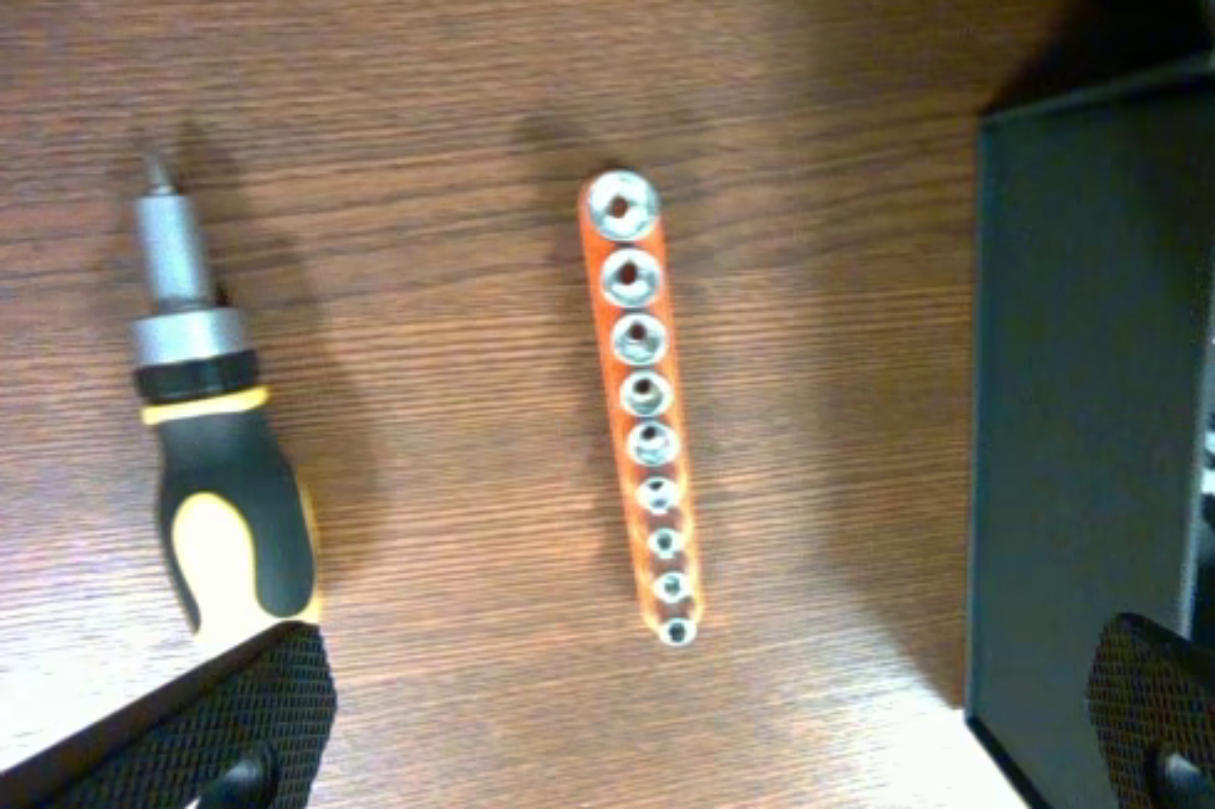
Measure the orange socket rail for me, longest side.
It comes to about 12.0 centimeters.

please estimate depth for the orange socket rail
Looks like 18.5 centimeters.

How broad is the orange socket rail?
I'd say 1.8 centimeters.

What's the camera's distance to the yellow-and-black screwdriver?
17.3 centimeters from the camera.

